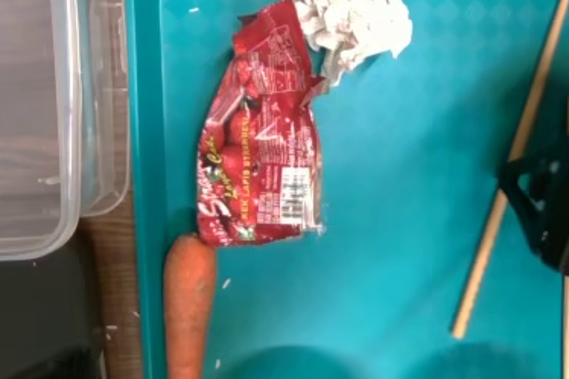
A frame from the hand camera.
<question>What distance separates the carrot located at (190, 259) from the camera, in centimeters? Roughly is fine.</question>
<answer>28 cm</answer>
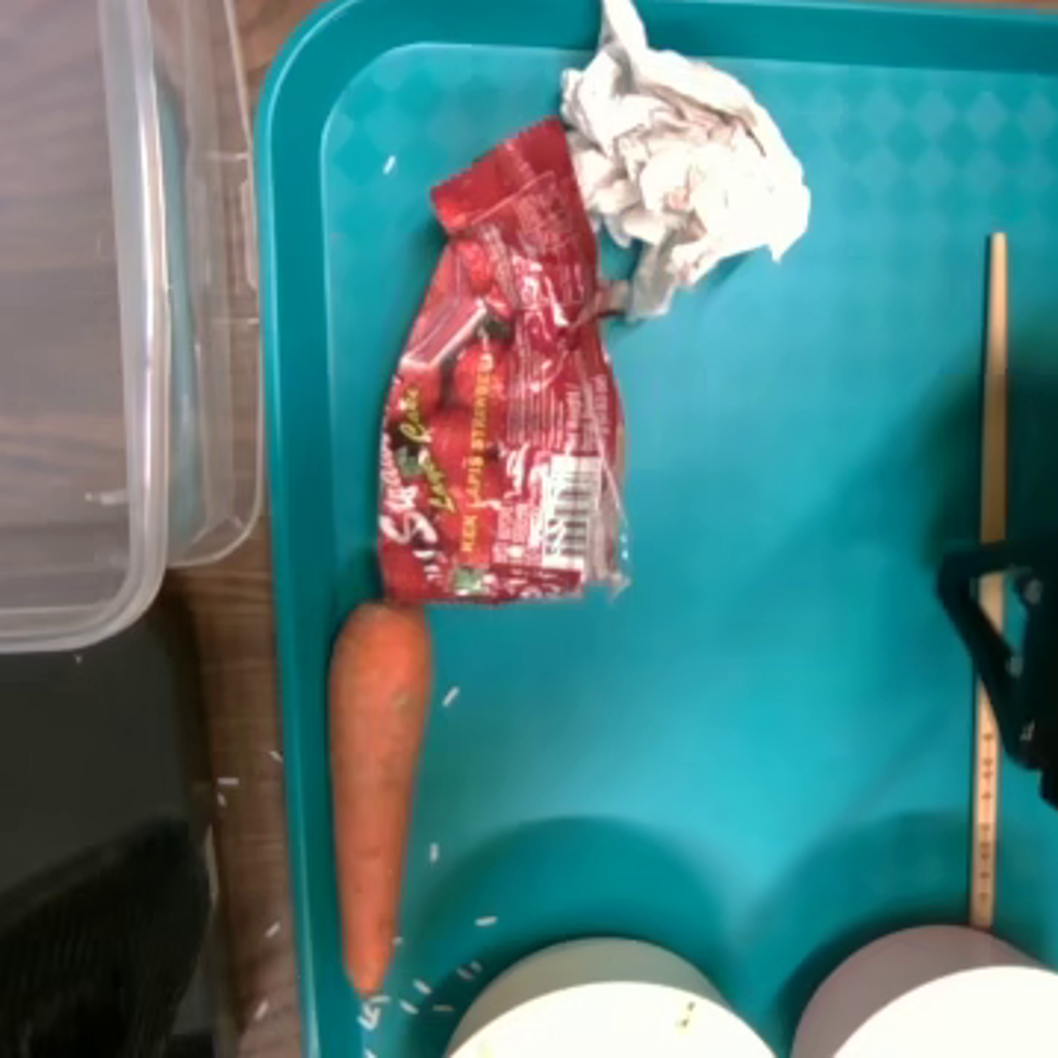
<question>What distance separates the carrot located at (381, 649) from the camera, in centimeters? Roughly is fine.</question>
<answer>28 cm</answer>
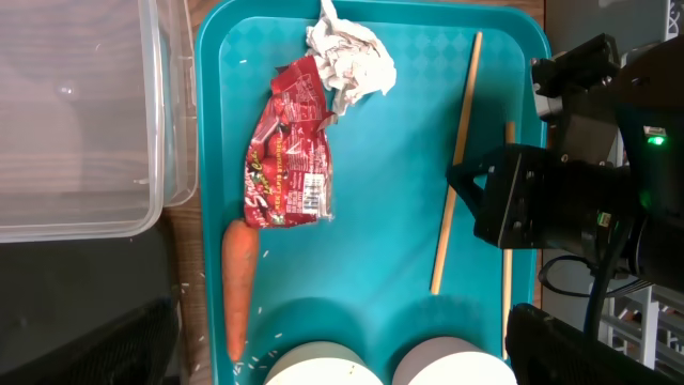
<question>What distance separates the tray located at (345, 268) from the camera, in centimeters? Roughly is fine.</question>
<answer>32 cm</answer>
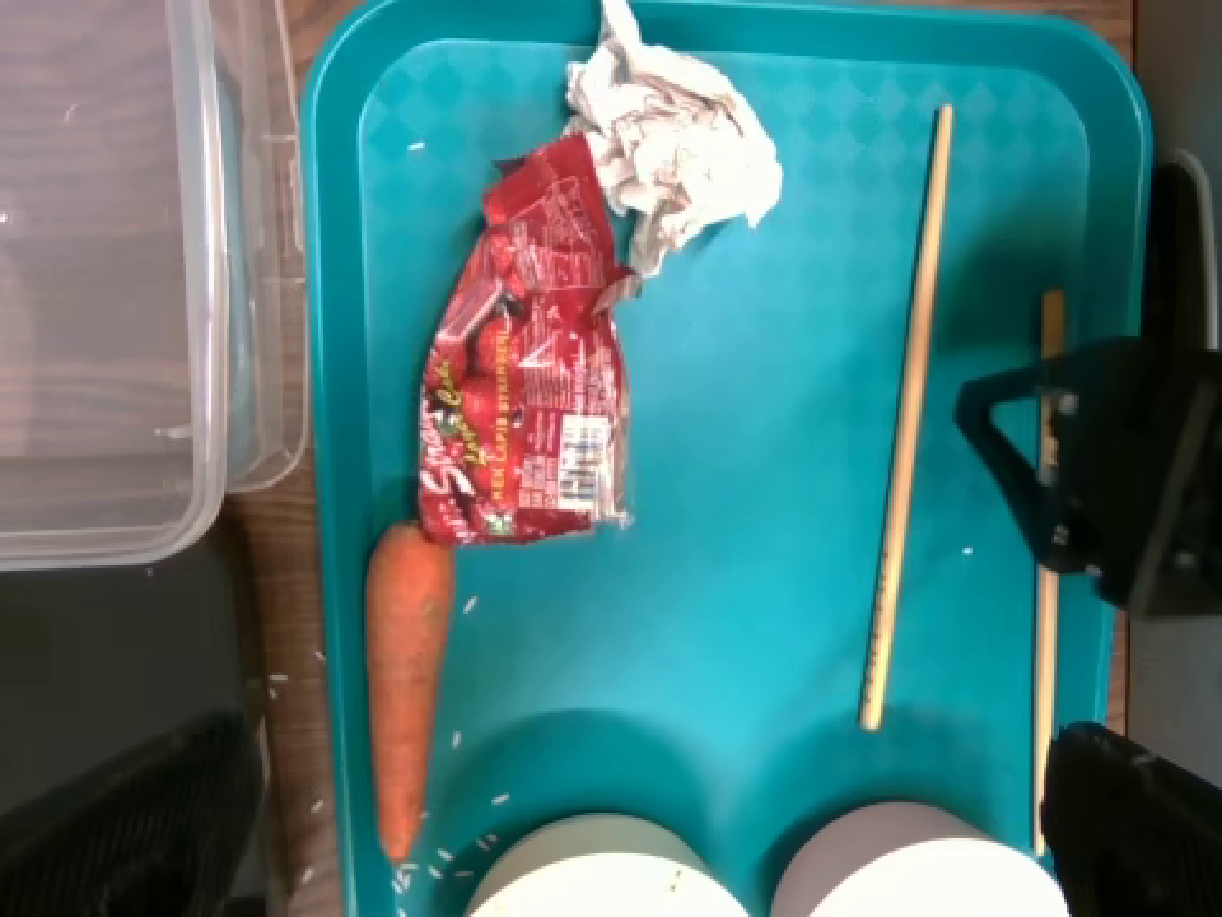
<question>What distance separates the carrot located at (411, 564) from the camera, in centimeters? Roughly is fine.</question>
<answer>28 cm</answer>
